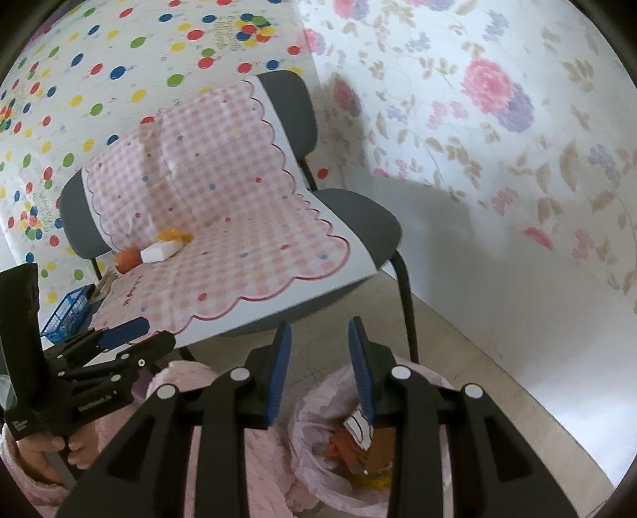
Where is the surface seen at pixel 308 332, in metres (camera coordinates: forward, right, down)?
(0.830, -0.031, 0.218)

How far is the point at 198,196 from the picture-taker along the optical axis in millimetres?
546

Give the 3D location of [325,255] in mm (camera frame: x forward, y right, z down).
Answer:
(333, 11, -18)

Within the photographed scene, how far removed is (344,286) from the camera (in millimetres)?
308

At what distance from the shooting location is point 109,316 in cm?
35.6

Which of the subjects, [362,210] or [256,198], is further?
[256,198]

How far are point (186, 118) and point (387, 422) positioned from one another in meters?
0.680

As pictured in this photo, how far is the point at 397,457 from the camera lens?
0.156 feet

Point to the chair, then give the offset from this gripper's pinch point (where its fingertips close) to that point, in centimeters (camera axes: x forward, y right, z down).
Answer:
(358, 223), offset (24.9, 6.3, -10.8)

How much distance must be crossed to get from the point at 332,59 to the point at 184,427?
88.0cm

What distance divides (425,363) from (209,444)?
719 mm

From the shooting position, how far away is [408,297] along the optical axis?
379 mm

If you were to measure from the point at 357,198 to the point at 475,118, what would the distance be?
29.7cm

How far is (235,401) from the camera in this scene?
6.6 cm

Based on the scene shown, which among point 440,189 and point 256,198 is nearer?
point 440,189

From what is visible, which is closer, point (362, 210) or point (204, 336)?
point (204, 336)

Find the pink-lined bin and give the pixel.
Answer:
(318,402)

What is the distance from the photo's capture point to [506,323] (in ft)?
1.546

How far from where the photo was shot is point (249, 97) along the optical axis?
1.582ft
